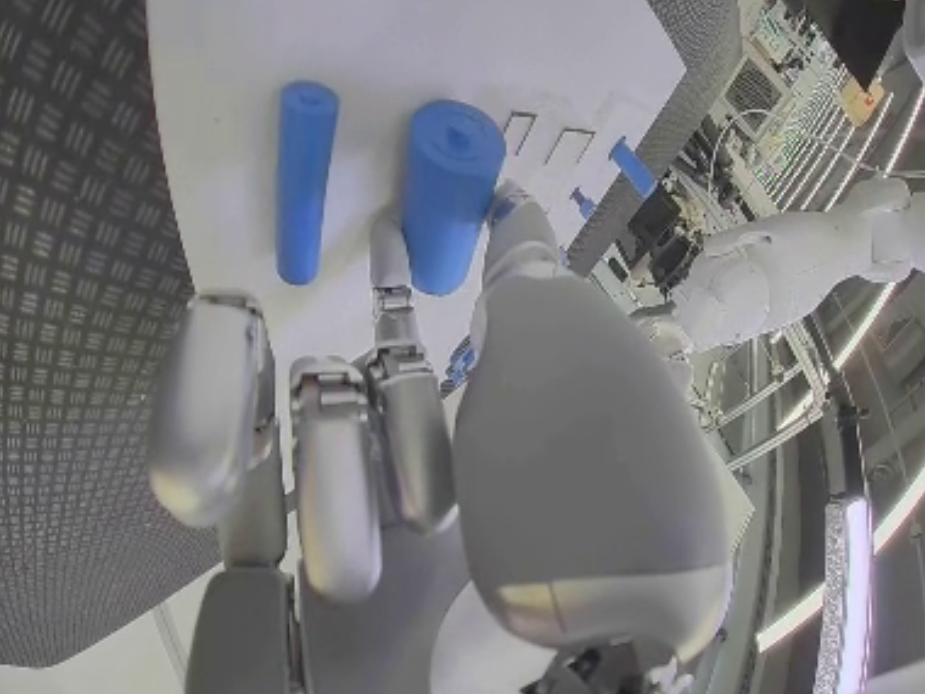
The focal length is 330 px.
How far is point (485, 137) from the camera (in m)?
0.103
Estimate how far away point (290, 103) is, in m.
0.062
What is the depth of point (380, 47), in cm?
7.9
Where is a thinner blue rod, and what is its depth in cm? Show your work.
Location: (305, 178)
Edge pixels: (294, 284), (310, 85)
Span in the image = √((310 - 294)² + (284 - 85)²) = 200 px
True span ≈ 4.8 cm
Distance = focal length × true span / span in the image = 330 × 4.8 / 200 = 7.9 cm
